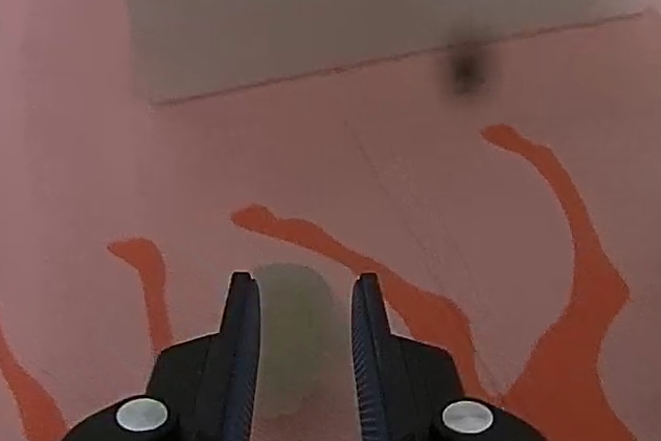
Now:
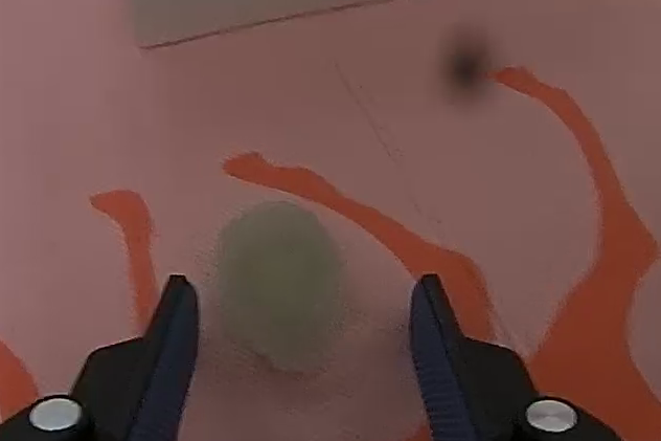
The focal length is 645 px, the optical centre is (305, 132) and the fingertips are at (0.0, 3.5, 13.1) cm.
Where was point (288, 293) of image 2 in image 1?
[288, 339]
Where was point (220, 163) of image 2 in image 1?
[229, 215]
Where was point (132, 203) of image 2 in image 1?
[147, 251]
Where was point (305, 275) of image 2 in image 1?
[305, 322]
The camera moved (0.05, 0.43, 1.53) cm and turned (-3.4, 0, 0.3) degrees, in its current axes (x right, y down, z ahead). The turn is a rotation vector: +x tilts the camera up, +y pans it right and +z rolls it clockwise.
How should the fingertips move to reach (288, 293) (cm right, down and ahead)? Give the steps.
Same point in image 1: (288, 339)
Lens distortion: small
With the camera's turn undone = (288, 339) rotated by (3.4, 0, -0.3) degrees = (289, 298)
Parallax in y = 298 - 293 = 5 px, too small to triangulate
Depth: about 13.3 cm
Right of the camera = (x - centre x) * depth / focal length = (288 - 305) * 13.3 / 645 = -0.4 cm
Down from the camera = (y - centre y) * depth / focal length = (293 - 132) * 13.3 / 645 = 3.3 cm
Offset = (right, down, depth) - fingertips = (-0.4, 3.3, 13.3) - (0.0, 3.5, 13.1) = (-0.4, -0.2, 0.2) cm
Between the fingers? yes
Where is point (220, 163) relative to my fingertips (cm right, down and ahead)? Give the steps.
Same point in image 1: (229, 215)
Lens distortion: small
With the camera's turn undone = (229, 215) rotated by (3.4, 0, -0.3) degrees = (230, 177)
Parallax in y = 177 - 163 = 14 px
Pixels from centre = 177 - 132 = 45 px
Depth = (focal length * move down - pixels from centre * move ahead) / parallax = (645 * 0.43 - 45 * 1.53) / 14 = (277.35 - 68.85) / 14 = 208.5 / 14 = 14.9 cm
Right of the camera = (x - centre x) * depth / focal length = (220 - 305) * 14.9 / 645 = -2.0 cm
Down from the camera = (y - centre y) * depth / focal length = (163 - 132) * 14.9 / 645 = 0.7 cm
Offset = (right, down, depth) - fingertips = (-2.0, 0.7, 14.9) - (0.0, 3.5, 13.1) = (-2.0, -2.8, 1.8) cm
Between the fingers? no
